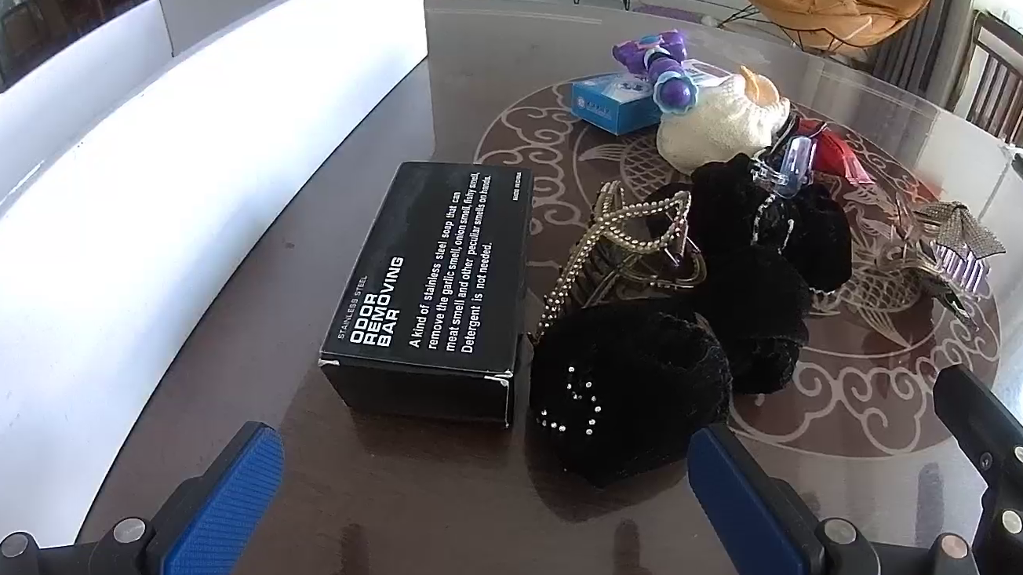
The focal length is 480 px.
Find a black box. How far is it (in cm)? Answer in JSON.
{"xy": [435, 289], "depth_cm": 15.5}
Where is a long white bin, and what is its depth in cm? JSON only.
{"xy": [126, 183], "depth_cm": 13.6}
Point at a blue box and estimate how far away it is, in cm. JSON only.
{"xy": [609, 102], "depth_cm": 26.6}
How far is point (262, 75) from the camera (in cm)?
19.7
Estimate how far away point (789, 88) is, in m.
0.366
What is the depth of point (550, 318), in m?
0.170
